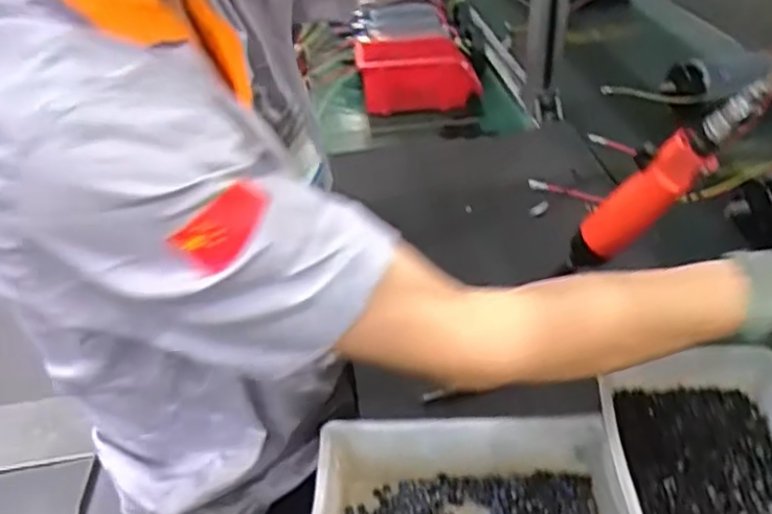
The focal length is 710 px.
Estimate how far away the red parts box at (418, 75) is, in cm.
107.2
